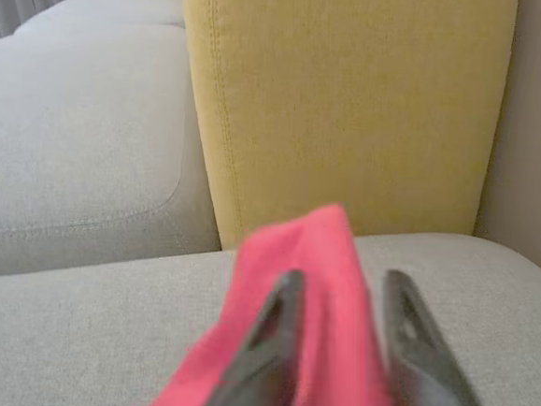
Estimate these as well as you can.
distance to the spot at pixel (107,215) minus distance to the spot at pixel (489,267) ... 179 millimetres.
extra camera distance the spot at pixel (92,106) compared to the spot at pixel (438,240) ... 356 millimetres.
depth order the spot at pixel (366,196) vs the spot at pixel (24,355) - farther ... The spot at pixel (366,196).
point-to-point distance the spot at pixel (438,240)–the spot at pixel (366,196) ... 103 millimetres.
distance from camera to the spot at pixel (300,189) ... 475 millimetres.
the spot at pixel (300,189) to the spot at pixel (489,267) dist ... 200 millimetres.
